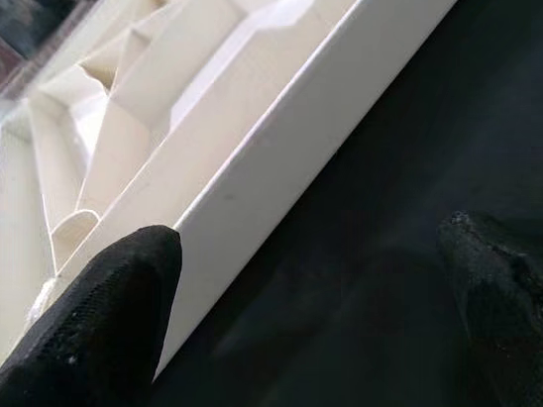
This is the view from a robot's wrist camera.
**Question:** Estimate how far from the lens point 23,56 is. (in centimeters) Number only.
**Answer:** 78.8

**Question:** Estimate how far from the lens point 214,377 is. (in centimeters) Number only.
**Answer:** 13.5

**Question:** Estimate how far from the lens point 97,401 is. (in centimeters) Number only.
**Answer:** 6.4

